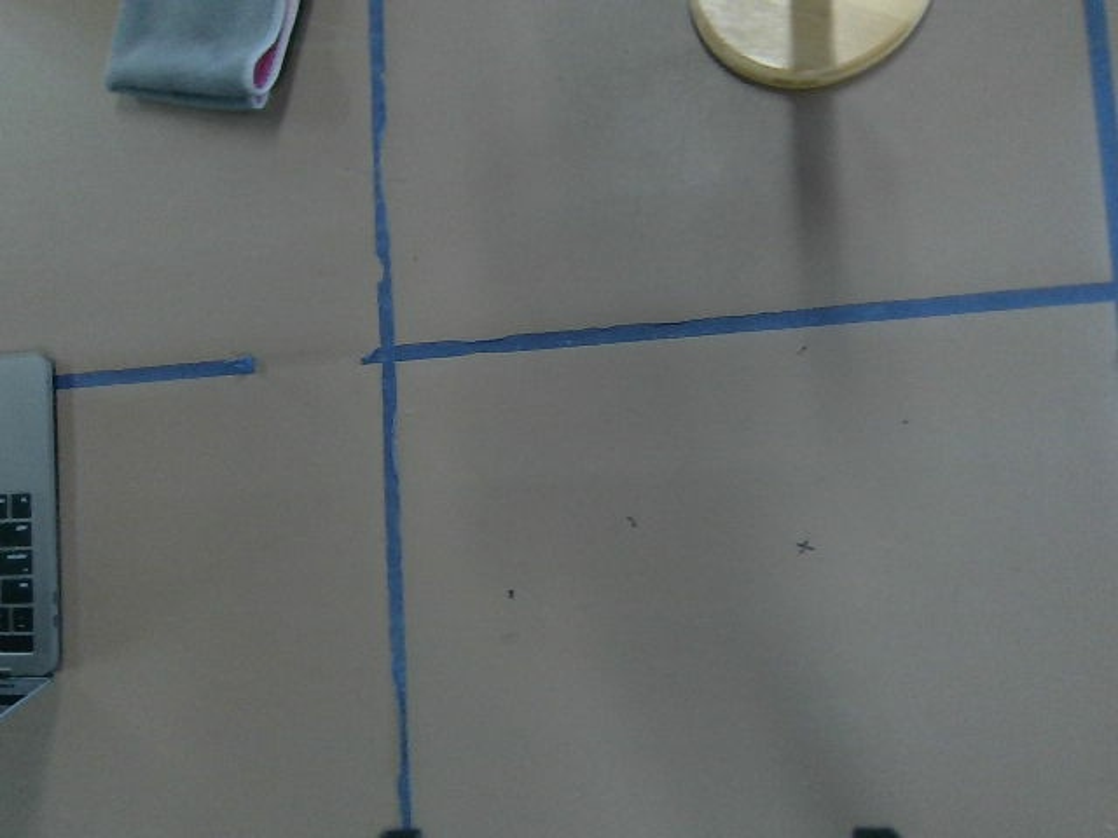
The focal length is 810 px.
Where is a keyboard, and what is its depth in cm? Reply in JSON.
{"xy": [18, 524], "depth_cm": 53.4}
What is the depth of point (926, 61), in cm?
43.5
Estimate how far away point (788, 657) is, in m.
0.432
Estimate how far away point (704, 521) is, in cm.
44.6
